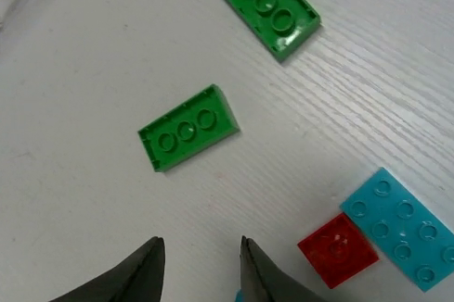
Which way must the dark green lego @ (193, 126) move to reach the red square, left or right?
Answer:
right
Is the measured width of the red square below 0.017 metres?
Answer:
No.
which direction does the blue lego @ (422, 246) need to be dragged to reach the dark green lego @ (193, 126), right or left?
Answer:
left
Using the red square as the origin, is the dark green lego @ (193, 126) up or down along the image's vertical axis?
Answer:
up
Is the blue lego @ (422, 246) under 0.05 metres wide?
Answer:
Yes.
